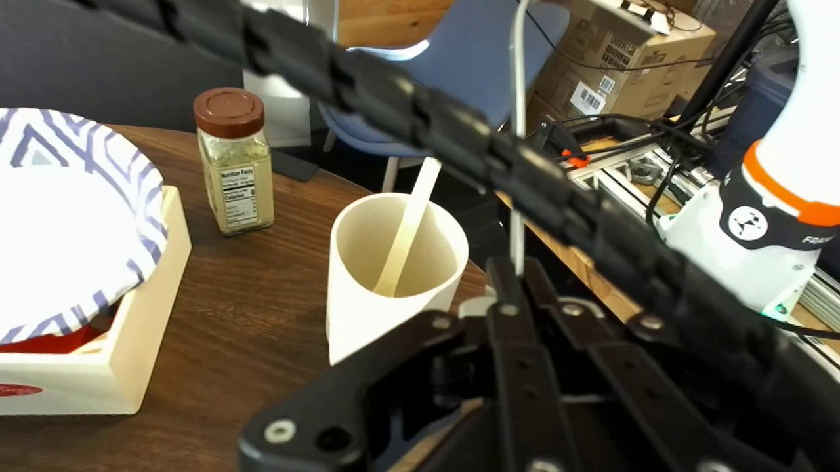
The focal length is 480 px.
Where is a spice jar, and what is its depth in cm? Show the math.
Position in the image: (237, 177)
Edges: (225, 87), (246, 231)
Size in pixels = √((246 − 225)² + (231 − 87)²) = 146 px
Real size ≈ 11.2 cm
Depth = focal length × real size / size in pixels = 480 × 11.2 / 146 = 36.8 cm
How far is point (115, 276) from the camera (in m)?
0.264
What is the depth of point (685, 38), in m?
1.971
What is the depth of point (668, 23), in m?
2.042
